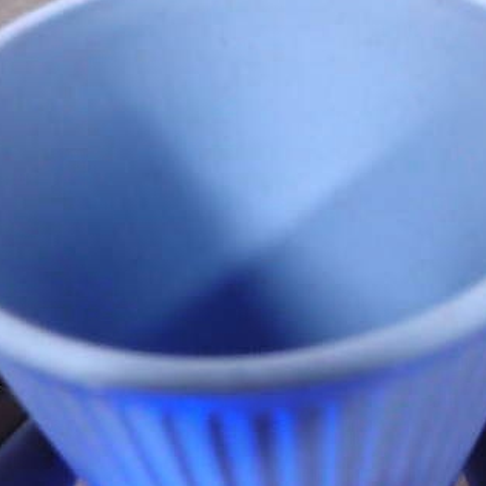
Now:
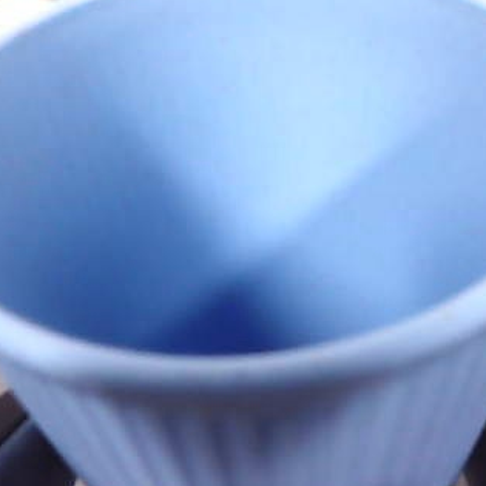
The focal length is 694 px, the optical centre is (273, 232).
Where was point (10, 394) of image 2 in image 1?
on the gripper
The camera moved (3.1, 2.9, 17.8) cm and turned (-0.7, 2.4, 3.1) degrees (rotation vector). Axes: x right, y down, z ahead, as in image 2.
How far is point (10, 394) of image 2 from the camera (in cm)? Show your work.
In image 1: it moves with the camera, so can't triangulate
Depth: about 10.7 cm
